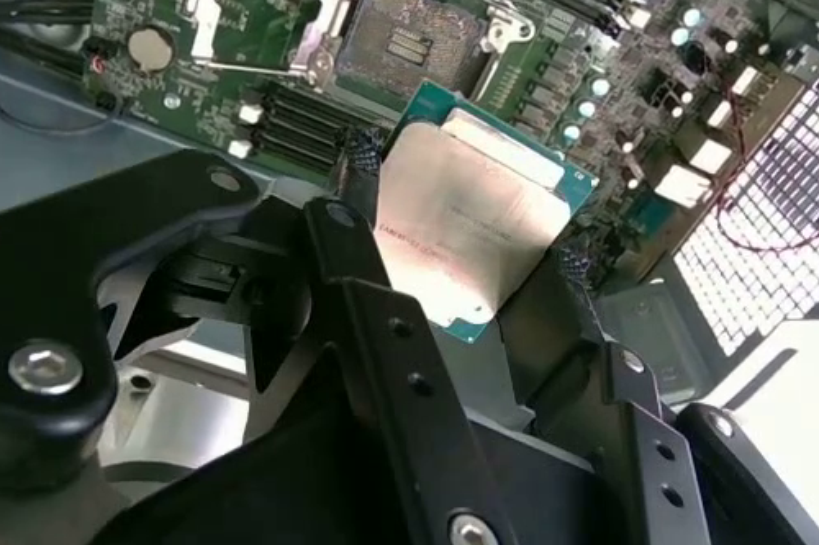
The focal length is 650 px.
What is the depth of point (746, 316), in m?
0.270
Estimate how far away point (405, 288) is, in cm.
15.4
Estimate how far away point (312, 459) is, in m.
0.070
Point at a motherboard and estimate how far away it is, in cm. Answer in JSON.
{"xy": [274, 13], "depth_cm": 30.3}
